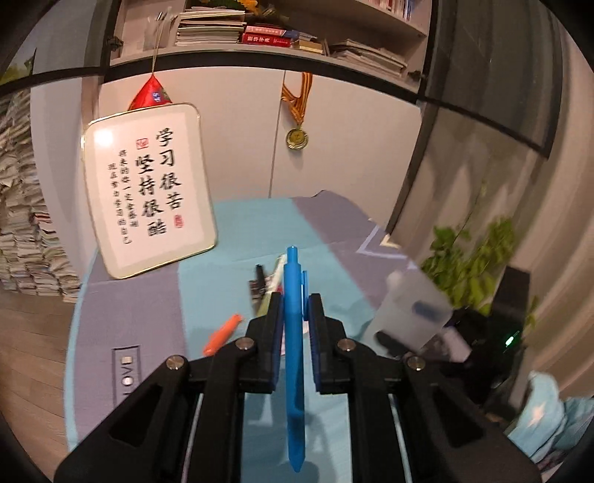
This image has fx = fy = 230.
[request] Give me the range from the camera to the cup seen at (412,316).
[reply] roughly 18.6 centimeters
[request] How far is the blue pen seen at (294,356) away from the cup seen at (412,316)?
[reply] roughly 13.2 centimeters
[request] How far back from the lens is the blue pen seen at (294,356)?
[reply] roughly 11.2 centimeters
